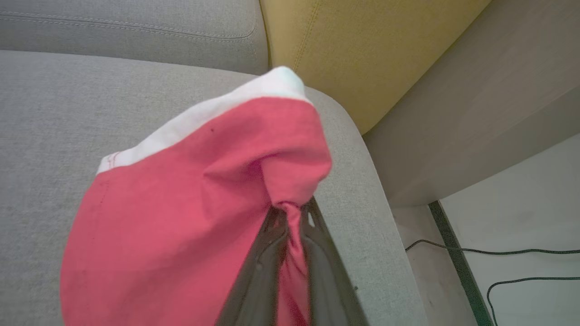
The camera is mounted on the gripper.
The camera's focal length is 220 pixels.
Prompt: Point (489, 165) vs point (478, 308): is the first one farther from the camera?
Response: nope

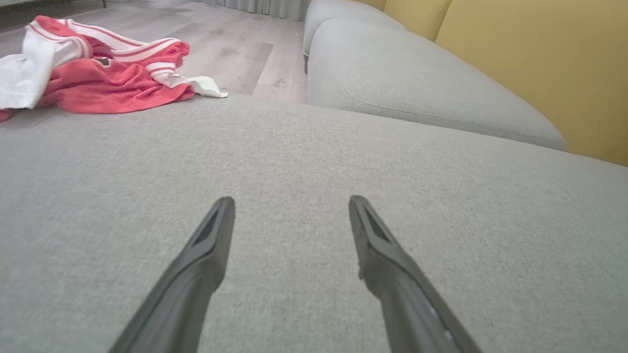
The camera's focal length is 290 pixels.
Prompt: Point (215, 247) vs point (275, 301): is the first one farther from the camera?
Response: nope

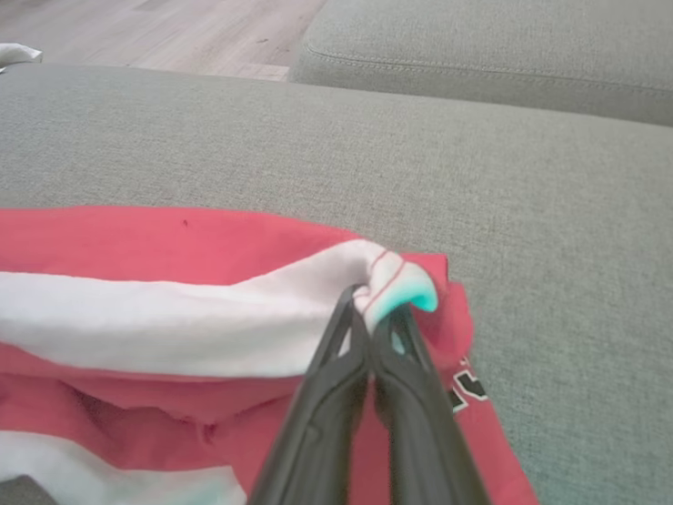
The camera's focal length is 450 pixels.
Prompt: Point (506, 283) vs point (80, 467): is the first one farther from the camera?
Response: yep

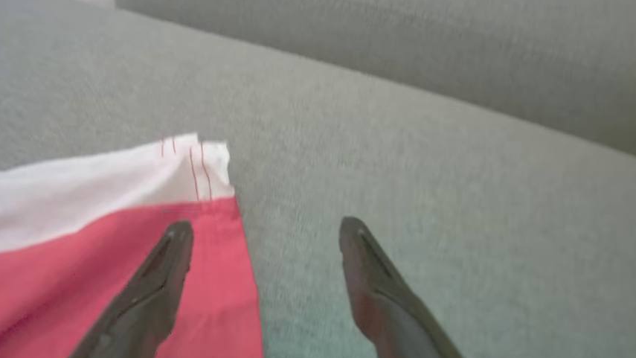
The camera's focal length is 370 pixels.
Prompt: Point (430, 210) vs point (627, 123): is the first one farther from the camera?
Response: nope

